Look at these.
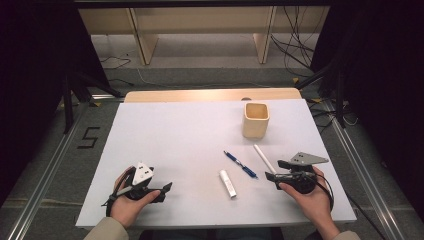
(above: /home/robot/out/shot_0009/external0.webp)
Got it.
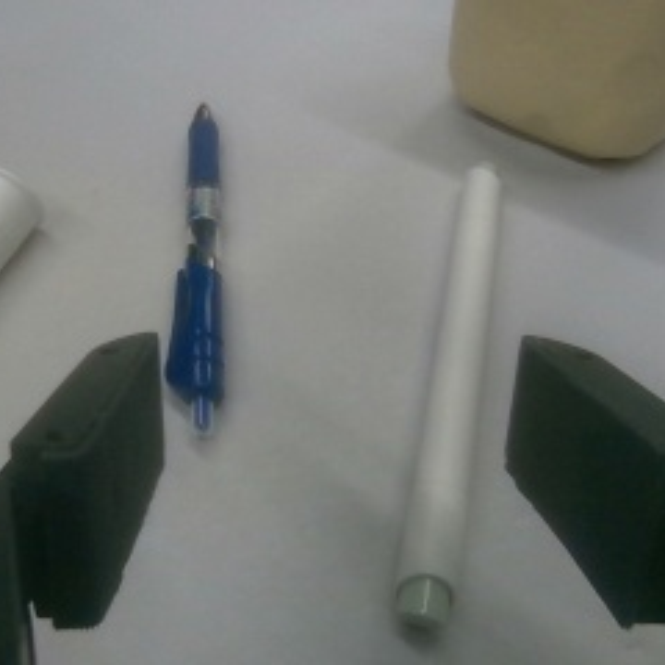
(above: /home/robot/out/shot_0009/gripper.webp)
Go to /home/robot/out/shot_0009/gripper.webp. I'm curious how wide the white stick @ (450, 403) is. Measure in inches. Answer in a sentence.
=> The width across the white stick @ (450, 403) works out to 0.5 inches.
